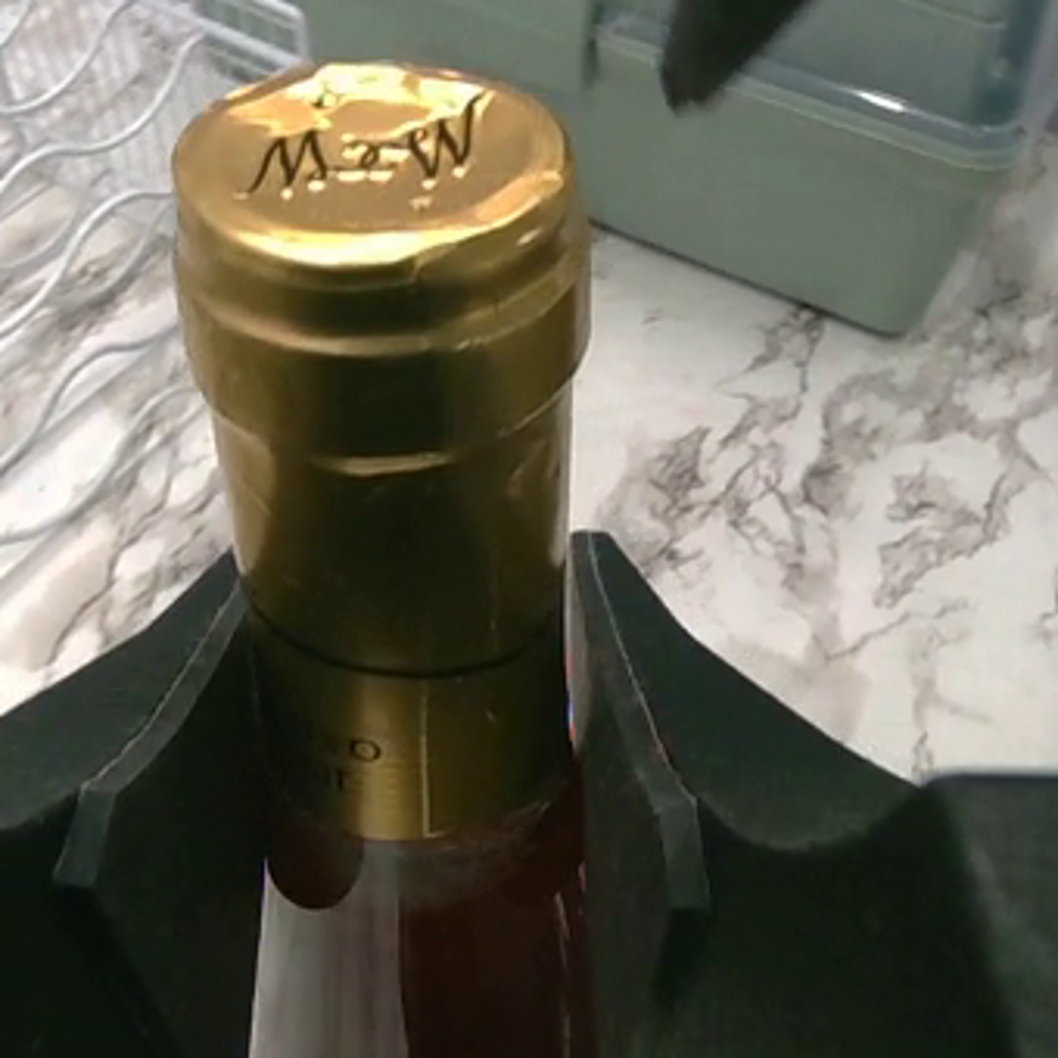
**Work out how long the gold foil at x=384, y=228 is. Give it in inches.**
Roughly 2.9 inches

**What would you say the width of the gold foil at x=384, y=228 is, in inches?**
Roughly 1.2 inches

